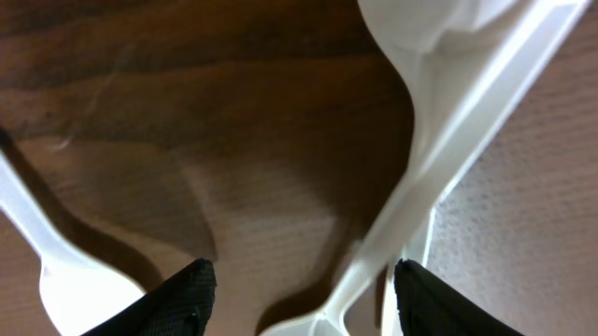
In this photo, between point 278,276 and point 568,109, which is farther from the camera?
point 278,276

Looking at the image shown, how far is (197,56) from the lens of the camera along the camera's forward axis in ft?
0.217

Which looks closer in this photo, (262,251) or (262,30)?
(262,30)

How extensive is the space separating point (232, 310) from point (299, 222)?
53 millimetres

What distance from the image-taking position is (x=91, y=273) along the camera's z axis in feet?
0.306

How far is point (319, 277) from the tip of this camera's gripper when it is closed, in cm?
1.4

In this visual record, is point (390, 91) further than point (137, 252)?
No

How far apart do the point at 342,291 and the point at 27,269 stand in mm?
111

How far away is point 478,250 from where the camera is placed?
0.099 meters

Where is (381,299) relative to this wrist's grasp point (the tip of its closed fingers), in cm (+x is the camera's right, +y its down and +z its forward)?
(3.1, 1.5, 1.8)

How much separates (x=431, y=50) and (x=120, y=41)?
66 millimetres

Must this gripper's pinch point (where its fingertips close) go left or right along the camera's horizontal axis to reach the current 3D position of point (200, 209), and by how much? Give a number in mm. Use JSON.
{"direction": "left", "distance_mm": 29}

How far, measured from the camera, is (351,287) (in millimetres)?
107

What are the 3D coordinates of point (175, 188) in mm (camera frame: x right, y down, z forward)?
(-36, 6, 86)

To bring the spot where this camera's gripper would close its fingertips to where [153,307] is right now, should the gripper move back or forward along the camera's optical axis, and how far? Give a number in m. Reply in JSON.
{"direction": "back", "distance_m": 0.032}

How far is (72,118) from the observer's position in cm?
7.4

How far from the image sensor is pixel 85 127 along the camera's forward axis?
0.248ft

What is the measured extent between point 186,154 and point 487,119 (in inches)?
2.99

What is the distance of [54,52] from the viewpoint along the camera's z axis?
0.066 m

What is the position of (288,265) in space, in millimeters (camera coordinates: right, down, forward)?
(-4, 33, 103)

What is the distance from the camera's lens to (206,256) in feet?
0.331

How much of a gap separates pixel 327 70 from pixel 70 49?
0.056 m

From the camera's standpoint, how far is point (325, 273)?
10.5 centimetres

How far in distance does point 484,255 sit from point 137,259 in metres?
0.116

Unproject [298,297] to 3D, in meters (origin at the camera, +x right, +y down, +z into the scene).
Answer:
(-0.001, 0.048, 0.113)
